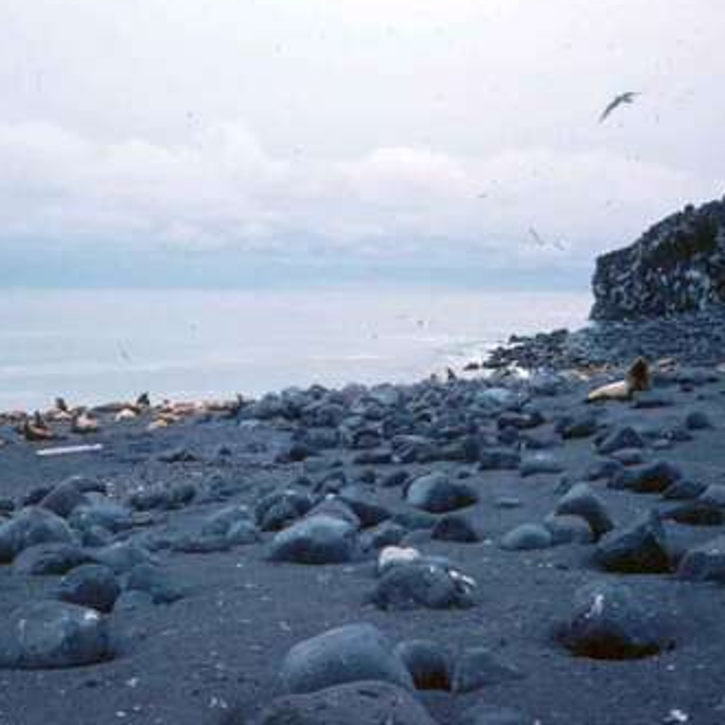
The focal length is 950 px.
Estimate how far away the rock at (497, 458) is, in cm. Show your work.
Opposite edges: (478, 459), (521, 459)
Actual span ≈ 23.8 cm
Span in the image = 521 − 478 = 43 px
Distance from the camera = focal length × actual span ÷ span in the image = 950 × 23.8 ÷ 43 = 525.8 cm
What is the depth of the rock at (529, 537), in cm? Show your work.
Opposite edges: (498, 541), (552, 536)
Actual span ≈ 18.2 cm
Span in the image = √((552 − 498)² + (541 − 536)²) = 54 px
Distance from the camera = focal length × actual span ÷ span in the image = 950 × 18.2 ÷ 54 = 320.2 cm
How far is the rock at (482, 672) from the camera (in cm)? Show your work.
Opposite edges: (451, 687), (519, 669)
Actual span ≈ 14.6 cm
Span in the image = √((519 − 451)² + (687 − 669)²) = 70 px
Distance from the camera = focal length × actual span ÷ span in the image = 950 × 14.6 ÷ 70 = 198.1 cm
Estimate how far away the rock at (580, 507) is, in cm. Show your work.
Opposite edges: (566, 491), (604, 534)
Actual span ≈ 20.9 cm
Span in the image = √((604 − 566)² + (534 − 491)²) = 57 px
Distance from the camera = focal length × actual span ÷ span in the image = 950 × 20.9 ÷ 57 = 348.3 cm
